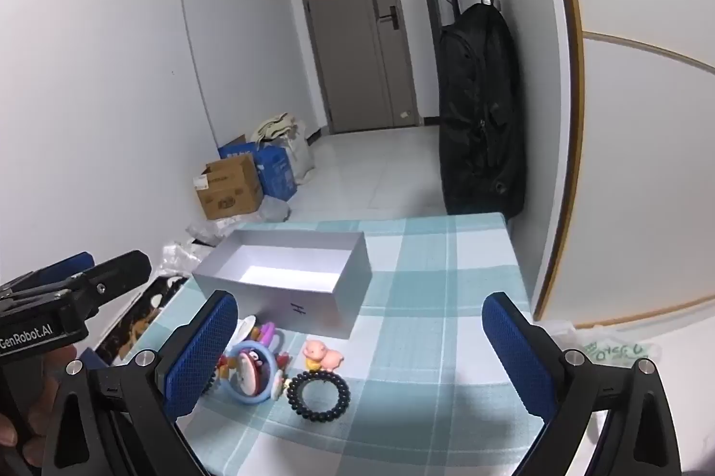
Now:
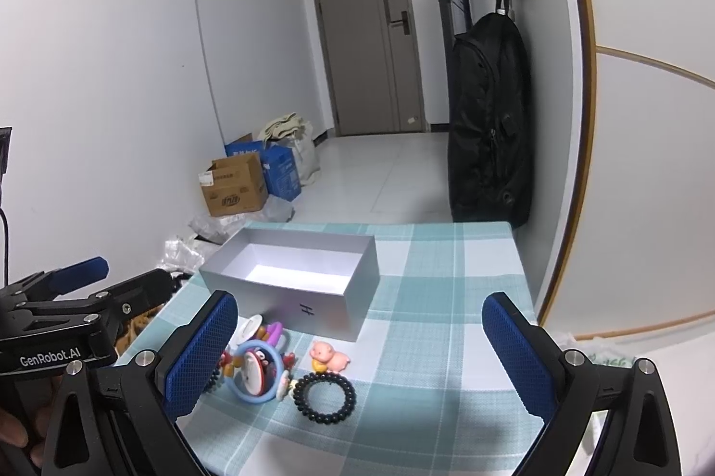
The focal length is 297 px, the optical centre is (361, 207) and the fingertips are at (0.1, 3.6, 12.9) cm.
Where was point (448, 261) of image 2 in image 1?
[441, 254]
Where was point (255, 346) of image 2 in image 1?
[248, 346]
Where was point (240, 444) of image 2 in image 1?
[237, 444]
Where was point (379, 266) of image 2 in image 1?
[371, 263]
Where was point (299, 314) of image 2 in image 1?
[292, 313]
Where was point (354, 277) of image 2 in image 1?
[344, 275]
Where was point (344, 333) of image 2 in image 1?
[337, 331]
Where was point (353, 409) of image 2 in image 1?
[347, 406]
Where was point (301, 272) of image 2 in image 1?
[293, 271]
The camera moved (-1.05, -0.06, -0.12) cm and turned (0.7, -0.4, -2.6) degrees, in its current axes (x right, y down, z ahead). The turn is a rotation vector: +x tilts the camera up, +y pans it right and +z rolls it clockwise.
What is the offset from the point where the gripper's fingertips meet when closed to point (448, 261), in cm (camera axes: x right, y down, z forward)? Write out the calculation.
In image 1: (441, 254)
Lens distortion: small
Corrected for the turn = (441, 254) rotated by (-0.7, 0.4, 2.6) degrees = (441, 261)
Disparity in x = 441 - 448 = -7 px, too small to triangulate
Estimated depth ≈ 35.0 cm
Right of the camera ≈ 10.8 cm
Down from the camera ≈ 6.6 cm
Offset = (right, down, depth) - fingertips = (10.8, 6.6, 35.0) - (0.1, 3.6, 12.9) = (10.7, 3.0, 22.1) cm
Between the fingers? no
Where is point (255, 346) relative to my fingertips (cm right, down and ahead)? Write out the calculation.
In image 1: (248, 346)
Lens distortion: too large to triangulate
Estimated depth ≈ 22.6 cm
Right of the camera ≈ -9.2 cm
Down from the camera ≈ 12.0 cm
Offset = (right, down, depth) - fingertips = (-9.2, 12.0, 22.6) - (0.1, 3.6, 12.9) = (-9.3, 8.4, 9.7) cm
Between the fingers? no
